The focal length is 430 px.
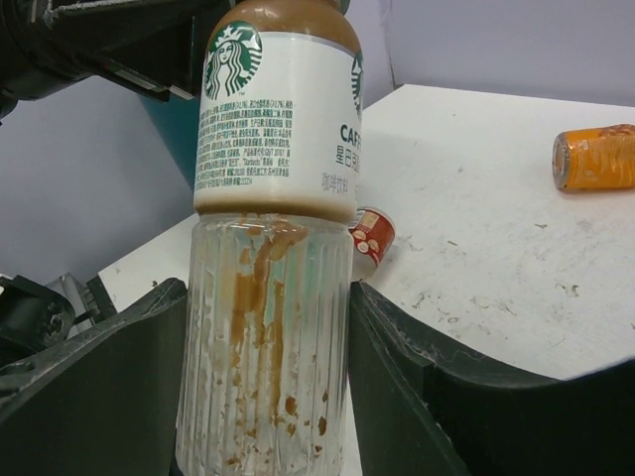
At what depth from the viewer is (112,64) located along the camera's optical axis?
0.559 ft

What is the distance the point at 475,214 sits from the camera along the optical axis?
52.5 cm

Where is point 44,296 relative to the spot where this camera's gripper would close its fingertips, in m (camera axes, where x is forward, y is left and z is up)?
(0.228, 0.237, -0.036)

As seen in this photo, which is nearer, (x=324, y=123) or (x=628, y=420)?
(x=628, y=420)

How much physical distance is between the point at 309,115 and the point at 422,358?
0.229 feet

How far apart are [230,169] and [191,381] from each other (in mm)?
58

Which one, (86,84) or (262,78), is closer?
(262,78)

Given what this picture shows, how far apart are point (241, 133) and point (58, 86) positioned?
177 mm

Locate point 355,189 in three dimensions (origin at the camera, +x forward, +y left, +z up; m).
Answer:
(0.130, -0.011, 0.014)

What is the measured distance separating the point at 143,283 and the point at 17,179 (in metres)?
0.233

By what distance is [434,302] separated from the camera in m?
0.436

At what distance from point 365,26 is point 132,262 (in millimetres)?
627

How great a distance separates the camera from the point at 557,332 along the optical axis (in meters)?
0.378

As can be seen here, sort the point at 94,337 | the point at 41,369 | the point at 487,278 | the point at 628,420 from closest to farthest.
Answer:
the point at 628,420, the point at 41,369, the point at 94,337, the point at 487,278

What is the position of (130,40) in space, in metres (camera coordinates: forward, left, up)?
(0.153, 0.070, 0.074)

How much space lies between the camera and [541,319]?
1.283 ft

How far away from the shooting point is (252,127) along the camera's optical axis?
11.6cm

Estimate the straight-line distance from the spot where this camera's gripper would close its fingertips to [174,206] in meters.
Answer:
0.634

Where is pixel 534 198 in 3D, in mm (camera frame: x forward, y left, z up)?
(522, -249, 45)

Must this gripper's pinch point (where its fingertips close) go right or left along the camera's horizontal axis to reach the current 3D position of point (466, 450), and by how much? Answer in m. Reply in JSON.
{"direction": "right", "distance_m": 0.038}

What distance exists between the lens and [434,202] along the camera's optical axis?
56.5 centimetres

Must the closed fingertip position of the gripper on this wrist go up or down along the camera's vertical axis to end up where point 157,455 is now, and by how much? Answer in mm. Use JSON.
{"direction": "down", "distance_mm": 35}

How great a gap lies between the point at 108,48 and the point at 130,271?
527 millimetres

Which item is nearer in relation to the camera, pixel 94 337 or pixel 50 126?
pixel 94 337

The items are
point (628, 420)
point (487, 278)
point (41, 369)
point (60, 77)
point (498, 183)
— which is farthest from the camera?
point (498, 183)

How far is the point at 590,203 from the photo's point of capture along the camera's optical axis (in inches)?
19.36

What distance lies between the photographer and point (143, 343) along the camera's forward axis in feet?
0.299
